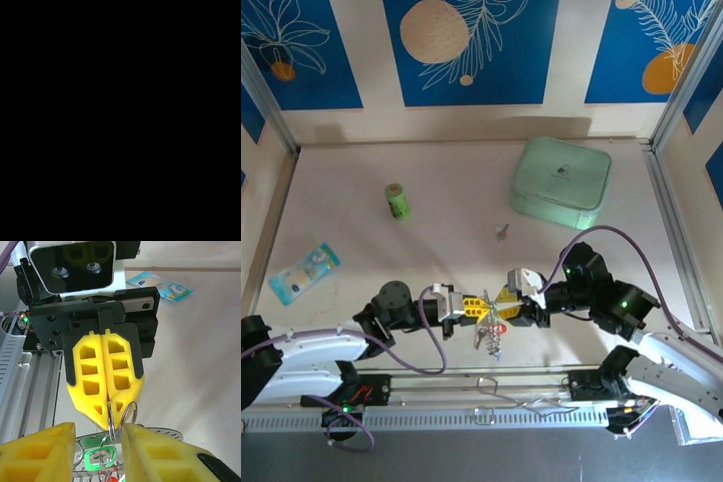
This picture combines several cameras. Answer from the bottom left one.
> If we only count the gripper's forward direction, how far is the green-tagged key near x=99, y=459 from the fingertips?
0.7 in
> quick one: wrist camera frame, up or down for the fingers to point at the green-tagged key near x=99, y=459
(a) up (b) down
b
